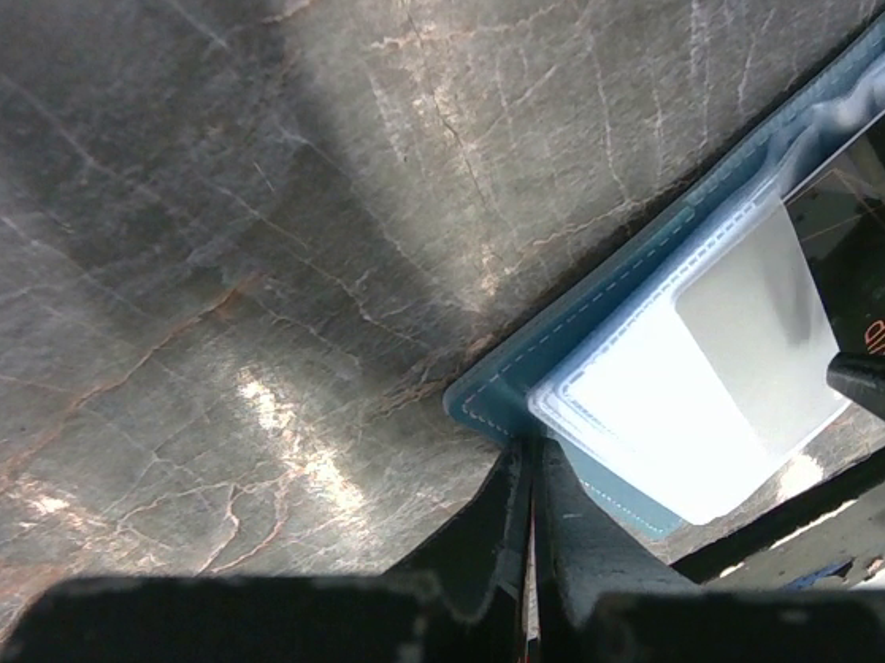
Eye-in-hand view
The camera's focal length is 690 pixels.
1. Right or left — which way should the gripper go to line up with the black card seen at column 854, row 202? Answer in JSON.
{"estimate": "right"}
2. would the gripper's fingertips end up beyond the black card seen at column 854, row 202 after going 6 centimeters forward? Answer in JSON.
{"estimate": true}
